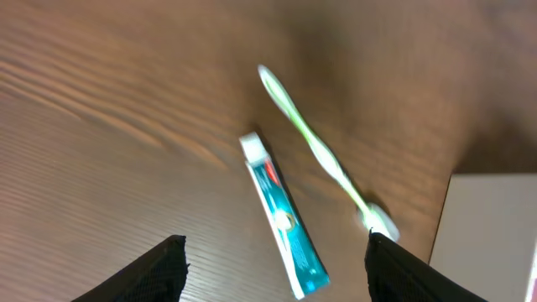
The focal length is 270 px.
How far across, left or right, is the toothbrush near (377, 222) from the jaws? Right 95 mm.
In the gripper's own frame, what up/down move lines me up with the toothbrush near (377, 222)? Down 88 mm.
